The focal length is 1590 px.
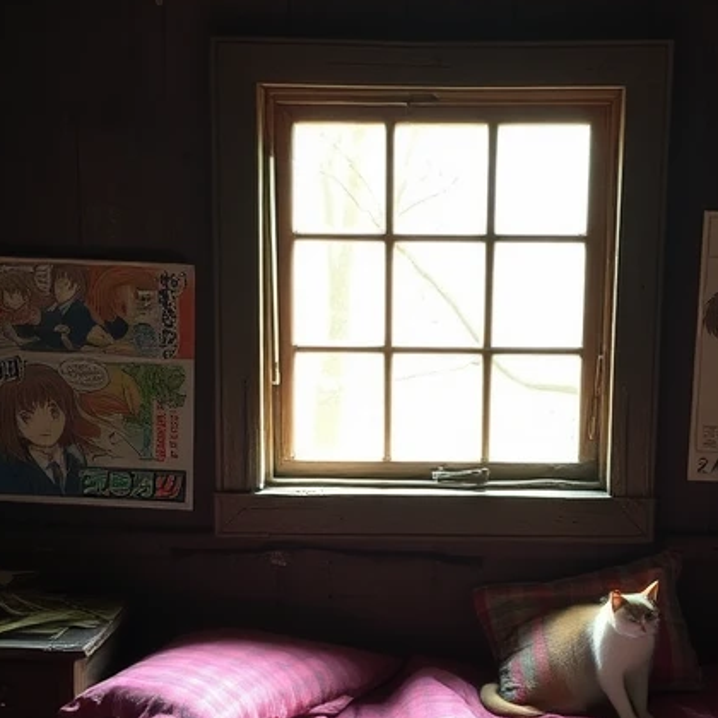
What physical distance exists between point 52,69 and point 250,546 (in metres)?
1.17

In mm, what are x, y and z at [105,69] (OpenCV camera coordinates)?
(-571, -646, 3761)

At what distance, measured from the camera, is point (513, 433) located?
3805mm

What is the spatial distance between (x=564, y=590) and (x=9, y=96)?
1694 millimetres

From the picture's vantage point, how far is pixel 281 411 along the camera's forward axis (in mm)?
3835

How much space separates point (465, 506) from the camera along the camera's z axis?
3.71 meters

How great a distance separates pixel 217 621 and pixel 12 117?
4.11 ft

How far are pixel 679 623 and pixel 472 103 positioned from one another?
1.27m

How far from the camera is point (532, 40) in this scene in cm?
364

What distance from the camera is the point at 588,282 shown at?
3750mm

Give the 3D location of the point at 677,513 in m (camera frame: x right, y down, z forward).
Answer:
(0.75, 0.36, 3.72)

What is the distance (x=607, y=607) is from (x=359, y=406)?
797 millimetres

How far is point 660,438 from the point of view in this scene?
3706mm

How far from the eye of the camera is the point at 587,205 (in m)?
3.74

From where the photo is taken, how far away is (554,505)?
369cm

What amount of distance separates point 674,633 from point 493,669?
436 millimetres

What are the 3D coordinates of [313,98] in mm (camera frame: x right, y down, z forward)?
(-100, -586, 3748)

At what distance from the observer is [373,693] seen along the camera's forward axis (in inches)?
142
